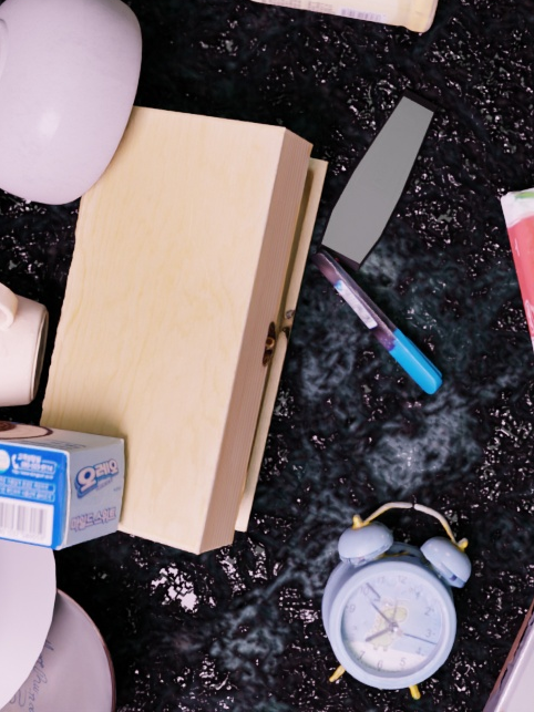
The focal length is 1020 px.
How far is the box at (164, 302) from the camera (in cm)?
64.4
